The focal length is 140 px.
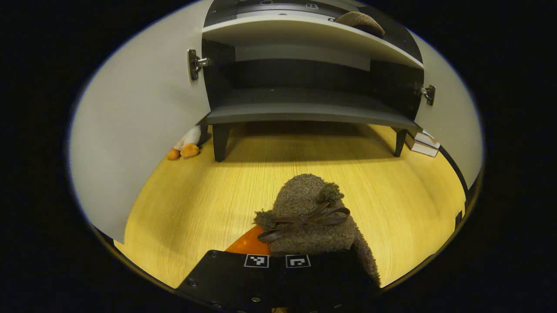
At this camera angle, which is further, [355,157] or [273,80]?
[273,80]

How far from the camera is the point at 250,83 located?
1.117 feet

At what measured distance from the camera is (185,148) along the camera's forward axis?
0.896ft

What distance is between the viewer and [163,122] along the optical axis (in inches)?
3.76

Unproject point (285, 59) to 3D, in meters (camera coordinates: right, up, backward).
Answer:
(0.020, 0.312, -0.297)

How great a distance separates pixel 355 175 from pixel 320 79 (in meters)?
0.321

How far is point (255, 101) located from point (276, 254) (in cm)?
23.9

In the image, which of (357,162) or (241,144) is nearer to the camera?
(357,162)

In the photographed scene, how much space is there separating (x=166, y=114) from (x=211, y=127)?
0.316 metres

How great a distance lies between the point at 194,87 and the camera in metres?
0.134

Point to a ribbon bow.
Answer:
(311, 217)

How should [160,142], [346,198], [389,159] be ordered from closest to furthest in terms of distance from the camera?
1. [160,142]
2. [346,198]
3. [389,159]

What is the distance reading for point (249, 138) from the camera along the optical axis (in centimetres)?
33.3

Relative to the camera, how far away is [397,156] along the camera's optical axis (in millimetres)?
275

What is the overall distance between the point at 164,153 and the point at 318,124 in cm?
38.0

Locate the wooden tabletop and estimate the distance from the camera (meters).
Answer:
[196,208], 0.181 meters

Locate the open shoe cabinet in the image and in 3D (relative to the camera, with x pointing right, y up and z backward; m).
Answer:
(304,108), at (0.039, 0.082, -0.190)

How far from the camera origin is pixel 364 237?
137 millimetres

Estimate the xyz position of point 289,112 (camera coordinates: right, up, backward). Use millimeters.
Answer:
(15, 70, -178)

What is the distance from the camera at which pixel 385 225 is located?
14.6 cm
